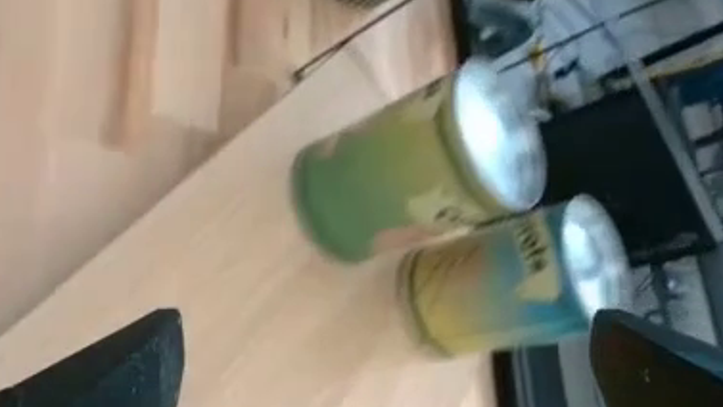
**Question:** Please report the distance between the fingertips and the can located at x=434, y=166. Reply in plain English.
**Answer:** Around 14.8 centimeters, I'd say.

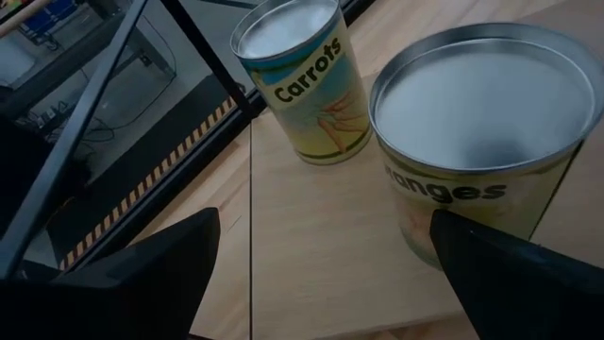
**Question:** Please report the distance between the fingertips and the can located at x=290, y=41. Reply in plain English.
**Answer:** Around 11.5 centimeters, I'd say.

